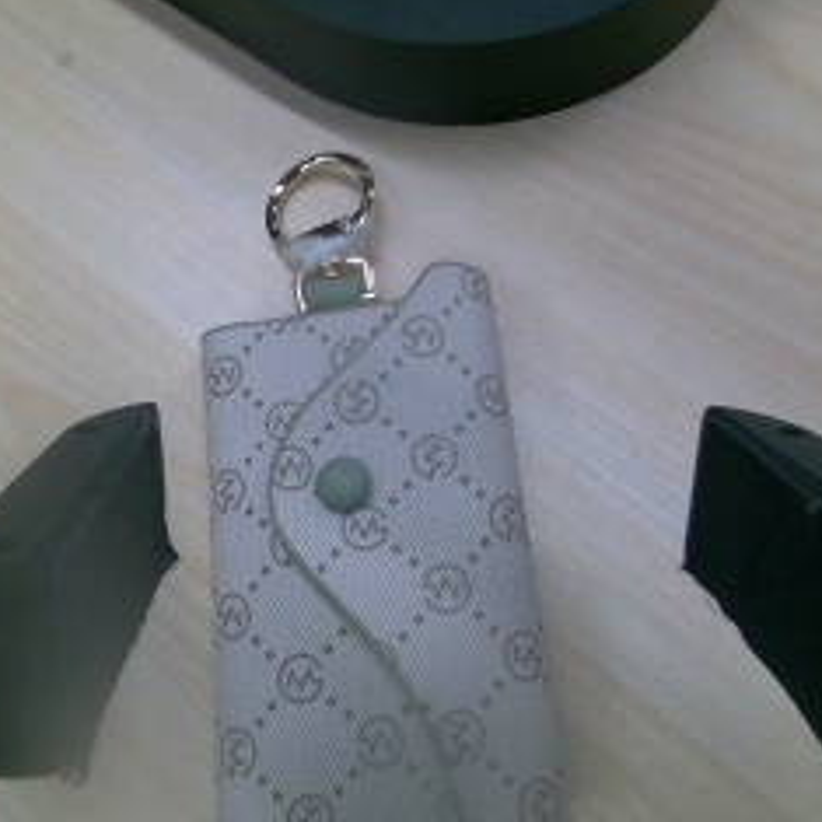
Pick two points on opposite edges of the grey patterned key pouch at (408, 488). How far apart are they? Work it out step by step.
Real span ≈ 6.0 cm
Edge pixels: (215, 495), (520, 485)
Span in pixels = √((520 - 215)² + (495 - 485)²) = 305 px
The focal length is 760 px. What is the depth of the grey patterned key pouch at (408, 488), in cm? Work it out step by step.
Depth = focal length · real span / span in pixels = 760 · 6.0 / 305 = 15.0 cm
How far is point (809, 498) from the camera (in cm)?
7.5
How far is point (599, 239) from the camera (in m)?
0.179
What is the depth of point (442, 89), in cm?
17.9
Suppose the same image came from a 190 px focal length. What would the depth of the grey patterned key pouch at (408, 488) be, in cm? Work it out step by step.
Depth = focal length · real span / span in pixels = 190 · 6.0 / 305 = 3.7 cm
